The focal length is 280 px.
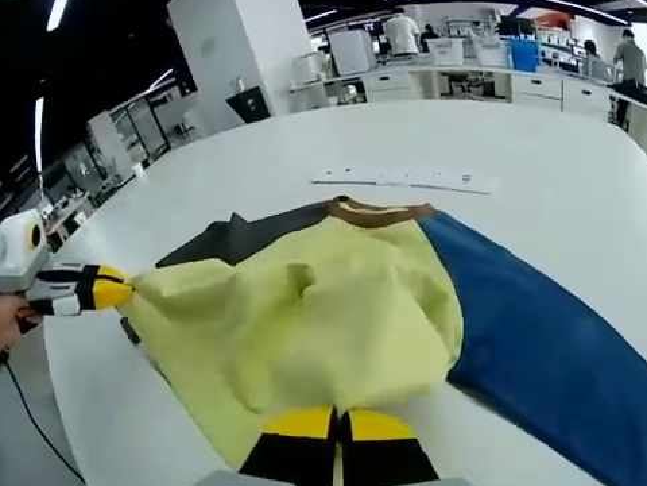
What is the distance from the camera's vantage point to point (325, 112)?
97.8cm

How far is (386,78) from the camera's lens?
6.350 feet

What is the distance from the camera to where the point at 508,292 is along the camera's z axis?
0.207 metres

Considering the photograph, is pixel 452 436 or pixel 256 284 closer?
pixel 452 436

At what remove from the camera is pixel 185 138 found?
18.130 ft

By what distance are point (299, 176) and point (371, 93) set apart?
6.355ft

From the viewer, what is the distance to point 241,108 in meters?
2.314

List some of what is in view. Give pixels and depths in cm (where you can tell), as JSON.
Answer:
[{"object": "brown collar", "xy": [379, 212], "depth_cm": 35.1}, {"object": "long white strip", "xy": [403, 180], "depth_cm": 41.4}, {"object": "black cable", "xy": [33, 421]}]

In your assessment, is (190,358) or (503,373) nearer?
(503,373)

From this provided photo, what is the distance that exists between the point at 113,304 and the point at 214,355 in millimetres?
131

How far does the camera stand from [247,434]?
0.170m

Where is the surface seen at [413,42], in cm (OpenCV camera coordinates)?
(129.0, -310.3, 337.7)

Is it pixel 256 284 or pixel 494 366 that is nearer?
pixel 494 366

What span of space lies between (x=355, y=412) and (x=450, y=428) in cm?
10.8

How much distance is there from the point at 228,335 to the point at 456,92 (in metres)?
4.509

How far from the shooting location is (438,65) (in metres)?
1.717

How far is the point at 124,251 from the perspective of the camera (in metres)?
0.557

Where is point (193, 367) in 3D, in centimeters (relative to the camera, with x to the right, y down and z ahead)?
(-11.9, 10.9, 21.8)
